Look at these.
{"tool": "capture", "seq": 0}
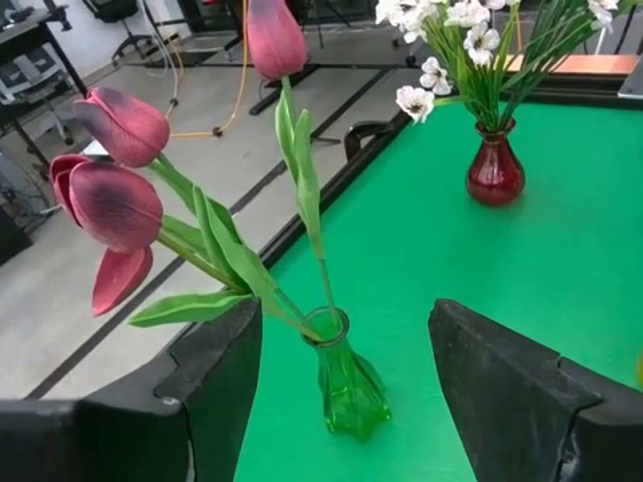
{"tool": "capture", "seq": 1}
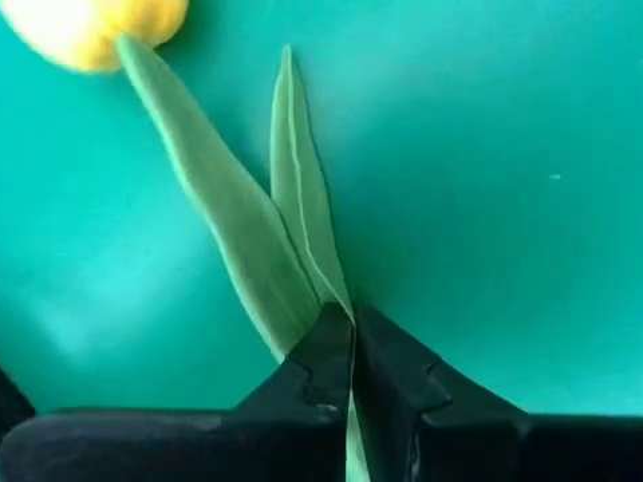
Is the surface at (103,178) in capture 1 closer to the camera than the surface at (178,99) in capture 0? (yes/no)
yes
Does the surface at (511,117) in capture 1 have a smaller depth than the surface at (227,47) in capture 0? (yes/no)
yes
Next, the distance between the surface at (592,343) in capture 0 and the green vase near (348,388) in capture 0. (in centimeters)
22.3 cm
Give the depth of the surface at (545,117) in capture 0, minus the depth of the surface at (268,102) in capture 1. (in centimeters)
56.2 cm
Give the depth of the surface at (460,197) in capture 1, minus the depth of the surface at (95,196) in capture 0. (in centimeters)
-4.7 cm
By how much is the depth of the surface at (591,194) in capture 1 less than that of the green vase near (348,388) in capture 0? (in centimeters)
24.8 cm
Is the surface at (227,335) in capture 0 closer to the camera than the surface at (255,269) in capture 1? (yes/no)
yes
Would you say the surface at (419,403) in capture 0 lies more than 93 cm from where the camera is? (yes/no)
no
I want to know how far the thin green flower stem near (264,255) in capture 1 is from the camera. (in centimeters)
10.1 cm
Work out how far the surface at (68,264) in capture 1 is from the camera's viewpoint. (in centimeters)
11.1 cm
